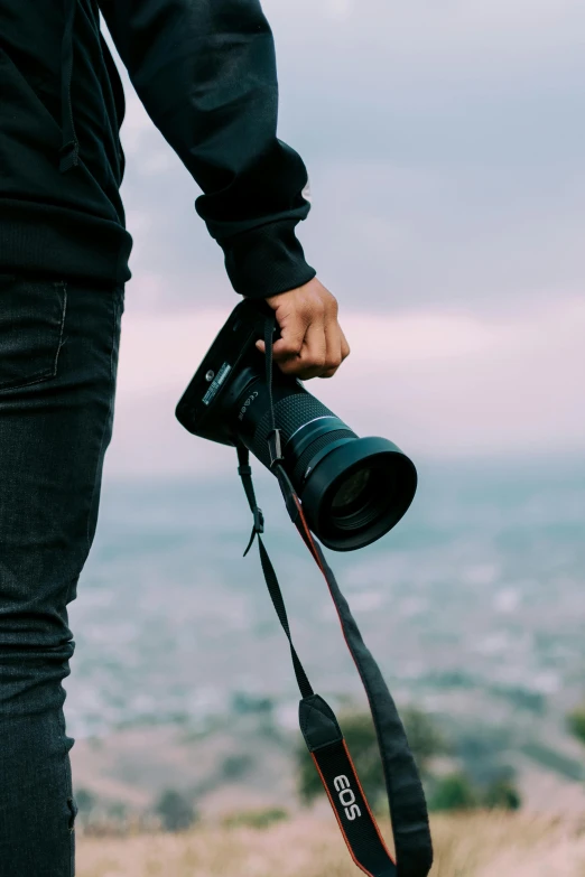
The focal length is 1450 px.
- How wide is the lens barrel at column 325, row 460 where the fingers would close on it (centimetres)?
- approx. 7.7 cm
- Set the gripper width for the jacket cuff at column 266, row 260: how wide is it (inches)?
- approx. 2.7 in
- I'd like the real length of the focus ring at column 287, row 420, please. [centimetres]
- approx. 7.8 cm
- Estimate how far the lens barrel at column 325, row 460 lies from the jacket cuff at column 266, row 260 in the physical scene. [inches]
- approx. 7.3 in
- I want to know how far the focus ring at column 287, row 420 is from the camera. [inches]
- approx. 52.9 in
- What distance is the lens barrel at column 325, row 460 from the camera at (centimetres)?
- approx. 129.9 cm
